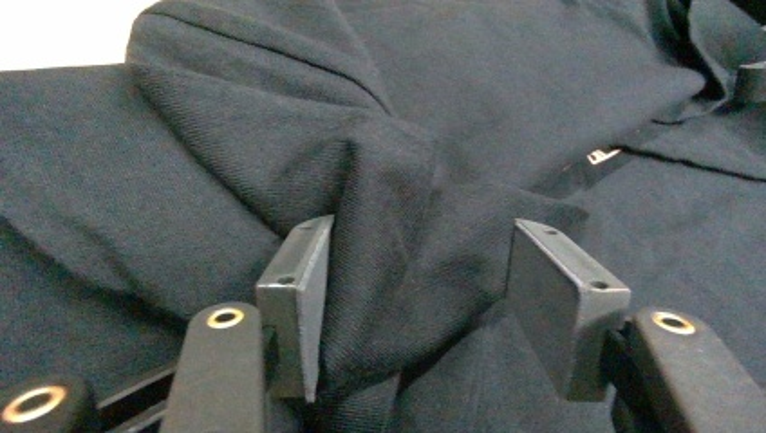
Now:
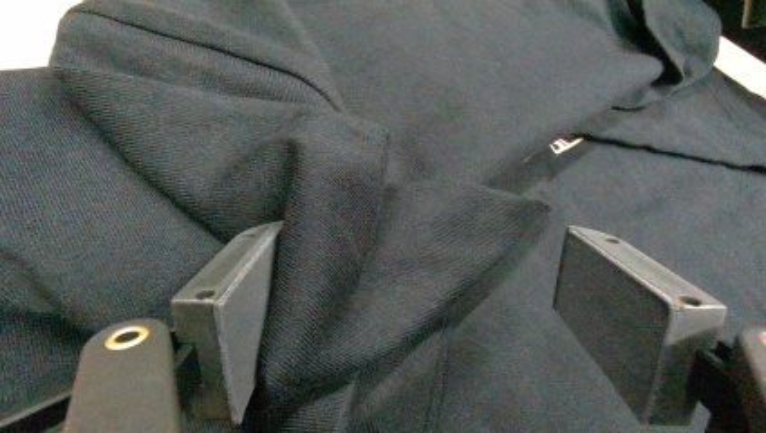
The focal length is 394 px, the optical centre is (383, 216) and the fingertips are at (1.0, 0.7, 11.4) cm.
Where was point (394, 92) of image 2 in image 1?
[439, 98]
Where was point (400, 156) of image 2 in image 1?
[445, 159]
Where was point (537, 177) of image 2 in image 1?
[575, 186]
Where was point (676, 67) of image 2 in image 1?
[719, 82]
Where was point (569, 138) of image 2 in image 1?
[607, 149]
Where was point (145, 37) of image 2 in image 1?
[211, 38]
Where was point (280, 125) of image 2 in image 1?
[337, 125]
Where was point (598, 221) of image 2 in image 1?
[636, 232]
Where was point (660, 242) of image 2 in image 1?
[697, 257]
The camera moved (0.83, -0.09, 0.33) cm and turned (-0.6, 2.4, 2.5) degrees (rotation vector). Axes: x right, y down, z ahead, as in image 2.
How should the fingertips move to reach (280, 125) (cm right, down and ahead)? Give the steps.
In image 1: (337, 125)
Lens distortion: small
Corrected for the turn = (337, 125) rotated by (0.6, -2.4, -2.5) degrees = (316, 123)
Shift in x = 316 - 280 = 36 px
Pixels from centre = 316 - 383 = -67 px
Depth = (focal length · move right - pixels from centre · move ahead) / shift = (394 · 0.83 - (-67) · 0.33) / 36 = (327.02 - (-22.11)) / 36 = 349.13 / 36 = 9.7 cm
Right of the camera = (x - centre x) · depth / focal length = (280 - 383) · 9.7 / 394 = -2.5 cm
Down from the camera = (y - centre y) · depth / focal length = (125 - 216) · 9.7 / 394 = -2.2 cm
Offset = (right, down, depth) - fingertips = (-2.5, -2.2, 9.7) - (1.0, 0.7, 11.4) = (-3.5, -2.9, -1.7) cm
If I closed now, would that point be between the fingertips? no
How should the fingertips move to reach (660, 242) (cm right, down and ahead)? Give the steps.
In image 1: (697, 257)
Lens distortion: small, but the point shifts too little to triangulate reliably
Estimated depth ≈ 17.9 cm
Right of the camera = (x - centre x) · depth / focal length = (660 - 383) · 17.9 / 394 = 12.6 cm
Down from the camera = (y - centre y) · depth / focal length = (242 - 216) · 17.9 / 394 = 1.2 cm
Offset = (right, down, depth) - fingertips = (12.6, 1.2, 17.9) - (1.0, 0.7, 11.4) = (11.6, 0.5, 6.5) cm
If I closed now, would that point be between the fingertips? no
